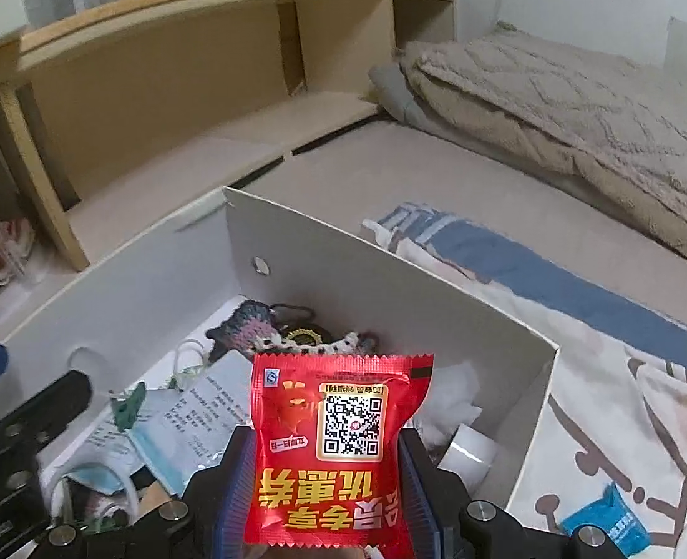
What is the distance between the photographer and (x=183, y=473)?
18.4cm

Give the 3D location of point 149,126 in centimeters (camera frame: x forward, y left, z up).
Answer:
(60.8, 34.6, 29.4)

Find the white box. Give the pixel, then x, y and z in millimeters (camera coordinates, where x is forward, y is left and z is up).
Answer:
(498, 348), at (203, -88, -36)

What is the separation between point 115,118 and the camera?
545 millimetres

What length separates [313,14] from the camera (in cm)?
72.3

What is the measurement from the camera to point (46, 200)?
31.2 cm

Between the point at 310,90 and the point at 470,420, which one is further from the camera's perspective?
the point at 310,90

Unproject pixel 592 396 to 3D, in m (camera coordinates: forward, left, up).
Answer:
(0.253, -0.202, -0.085)

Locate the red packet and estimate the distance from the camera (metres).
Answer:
(332, 448), 0.108 metres

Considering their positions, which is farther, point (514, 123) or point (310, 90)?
point (310, 90)

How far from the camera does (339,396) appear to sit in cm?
11.3

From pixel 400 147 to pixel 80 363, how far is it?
1.877ft

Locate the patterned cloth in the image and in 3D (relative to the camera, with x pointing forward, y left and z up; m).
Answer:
(634, 410), at (0.238, -0.242, -0.095)

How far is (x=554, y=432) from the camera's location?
0.240 meters

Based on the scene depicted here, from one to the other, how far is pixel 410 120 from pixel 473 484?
653mm

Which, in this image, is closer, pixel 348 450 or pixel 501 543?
pixel 501 543

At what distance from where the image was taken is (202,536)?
0.062 meters

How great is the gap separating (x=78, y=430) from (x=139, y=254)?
0.125 meters

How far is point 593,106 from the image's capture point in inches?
20.14

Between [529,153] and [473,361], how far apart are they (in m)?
0.491

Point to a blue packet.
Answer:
(600, 520)
